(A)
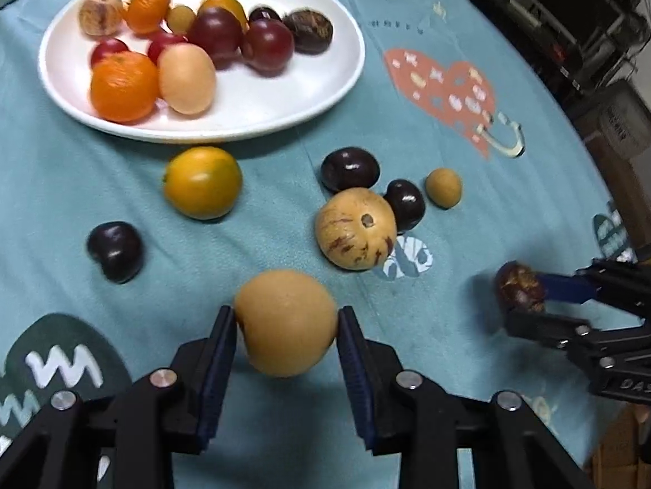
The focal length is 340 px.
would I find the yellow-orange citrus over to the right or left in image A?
left
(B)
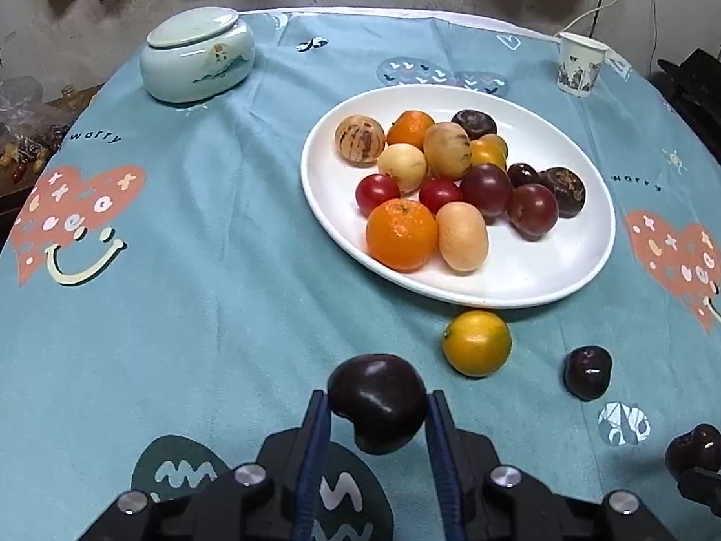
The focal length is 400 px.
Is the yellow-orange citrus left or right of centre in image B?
right
